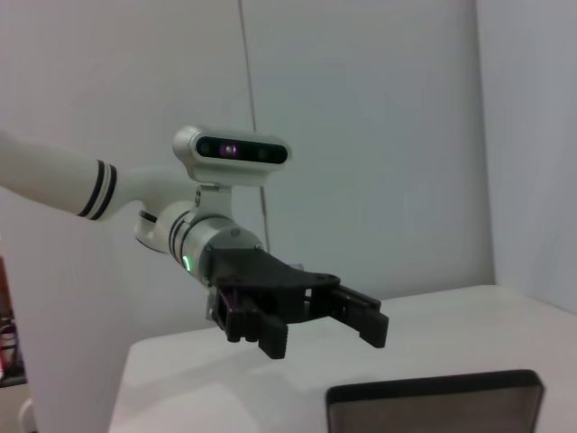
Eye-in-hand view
camera depth of pixel (353, 376):
0.616 m.
pixel (558, 64) z-depth:
0.687 m.
pixel (353, 376) to pixel (207, 418) straight line:
0.168 m.
further back: pixel (207, 418) or pixel (419, 31):
Pixel (419, 31).
depth to pixel (29, 316):
0.799 m.
pixel (512, 205) observed depth:
0.831 m.
